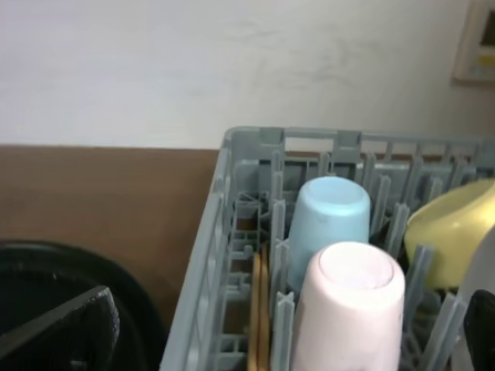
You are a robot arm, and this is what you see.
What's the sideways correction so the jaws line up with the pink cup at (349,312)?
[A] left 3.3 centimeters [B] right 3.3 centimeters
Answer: [B] right 3.3 centimeters
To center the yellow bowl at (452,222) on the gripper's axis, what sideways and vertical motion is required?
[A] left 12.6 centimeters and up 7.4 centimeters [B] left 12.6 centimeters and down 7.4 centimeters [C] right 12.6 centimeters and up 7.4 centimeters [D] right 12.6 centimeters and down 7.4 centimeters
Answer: [D] right 12.6 centimeters and down 7.4 centimeters
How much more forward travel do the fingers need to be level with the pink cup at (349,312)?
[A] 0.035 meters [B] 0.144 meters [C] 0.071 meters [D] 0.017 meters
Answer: [C] 0.071 meters
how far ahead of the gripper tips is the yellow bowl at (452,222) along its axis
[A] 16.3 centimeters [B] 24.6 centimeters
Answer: [A] 16.3 centimeters
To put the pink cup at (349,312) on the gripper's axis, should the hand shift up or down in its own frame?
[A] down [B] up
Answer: [A] down
